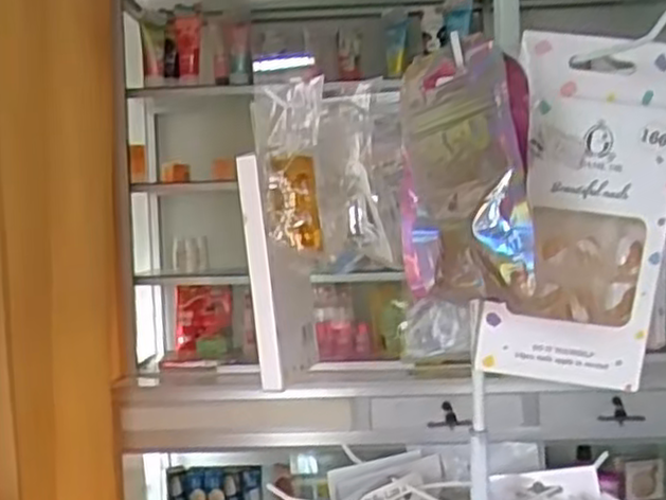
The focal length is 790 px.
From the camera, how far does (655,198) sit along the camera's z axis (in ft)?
1.070

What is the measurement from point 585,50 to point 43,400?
1.329 metres

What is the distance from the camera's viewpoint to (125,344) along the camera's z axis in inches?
76.00

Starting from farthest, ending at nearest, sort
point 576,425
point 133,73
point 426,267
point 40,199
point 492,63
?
point 133,73, point 576,425, point 40,199, point 426,267, point 492,63

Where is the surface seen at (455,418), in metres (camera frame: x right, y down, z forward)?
(0.272, 0.374, 1.761)

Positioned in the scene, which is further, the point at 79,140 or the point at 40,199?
the point at 79,140

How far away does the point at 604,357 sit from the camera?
338mm

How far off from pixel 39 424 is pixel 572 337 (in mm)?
1295

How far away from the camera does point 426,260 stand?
0.316 m

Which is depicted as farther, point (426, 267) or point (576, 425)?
point (576, 425)

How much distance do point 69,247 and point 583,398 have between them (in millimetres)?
1124

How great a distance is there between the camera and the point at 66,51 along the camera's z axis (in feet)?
4.860

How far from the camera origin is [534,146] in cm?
32.4

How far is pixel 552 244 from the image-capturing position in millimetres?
337

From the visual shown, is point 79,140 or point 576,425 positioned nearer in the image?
point 79,140

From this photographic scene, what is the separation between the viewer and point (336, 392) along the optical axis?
1772 millimetres

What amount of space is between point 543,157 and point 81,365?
1.363 meters

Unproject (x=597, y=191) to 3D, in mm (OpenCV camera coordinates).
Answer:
(109, -24, 327)

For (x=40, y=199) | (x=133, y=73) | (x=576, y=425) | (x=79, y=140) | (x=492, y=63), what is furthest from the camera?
(x=133, y=73)

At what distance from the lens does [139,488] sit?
205.4cm

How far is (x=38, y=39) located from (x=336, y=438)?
3.419 ft

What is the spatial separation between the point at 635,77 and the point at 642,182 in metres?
0.044

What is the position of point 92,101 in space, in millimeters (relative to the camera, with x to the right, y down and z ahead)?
(-483, -299, 1585)
